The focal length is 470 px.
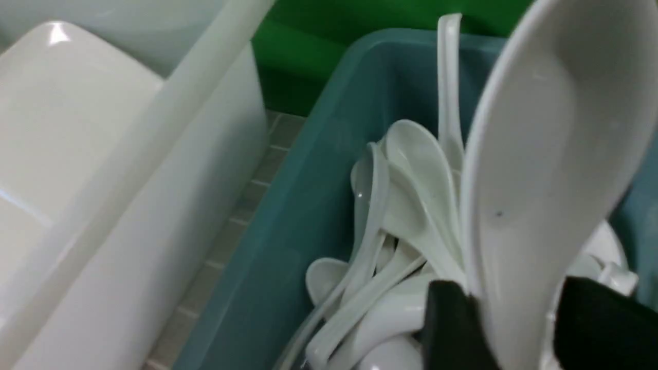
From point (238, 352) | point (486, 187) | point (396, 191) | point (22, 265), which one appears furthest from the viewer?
point (396, 191)

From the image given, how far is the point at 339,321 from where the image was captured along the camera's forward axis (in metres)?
0.270

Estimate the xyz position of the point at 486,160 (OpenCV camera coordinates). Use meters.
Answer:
(0.037, -0.008, 0.118)

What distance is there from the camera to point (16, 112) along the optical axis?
39.3cm

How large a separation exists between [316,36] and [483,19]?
124 mm

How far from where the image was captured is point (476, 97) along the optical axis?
32.9cm

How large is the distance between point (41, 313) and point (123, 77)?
224 millimetres

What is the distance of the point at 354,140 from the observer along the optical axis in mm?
329

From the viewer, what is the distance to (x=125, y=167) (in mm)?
238

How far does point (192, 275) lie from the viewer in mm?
342

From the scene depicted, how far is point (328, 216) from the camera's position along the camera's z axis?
31.0cm

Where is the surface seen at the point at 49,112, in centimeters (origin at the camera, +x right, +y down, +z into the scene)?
(-23.6, -6.6, 38.3)

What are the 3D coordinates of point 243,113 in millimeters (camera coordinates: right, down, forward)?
(-70, -59, 347)

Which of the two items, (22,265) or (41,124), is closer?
(22,265)

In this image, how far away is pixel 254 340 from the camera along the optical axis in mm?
259

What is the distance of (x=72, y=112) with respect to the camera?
14.72 inches

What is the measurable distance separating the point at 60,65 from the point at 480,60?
34.6cm

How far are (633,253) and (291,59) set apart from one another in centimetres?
27.2

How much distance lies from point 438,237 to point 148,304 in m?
0.189

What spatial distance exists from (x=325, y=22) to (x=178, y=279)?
21.5 centimetres

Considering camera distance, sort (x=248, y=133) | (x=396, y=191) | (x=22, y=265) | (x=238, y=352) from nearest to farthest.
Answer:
(x=22, y=265) < (x=238, y=352) < (x=396, y=191) < (x=248, y=133)

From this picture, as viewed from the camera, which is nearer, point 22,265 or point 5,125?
point 22,265
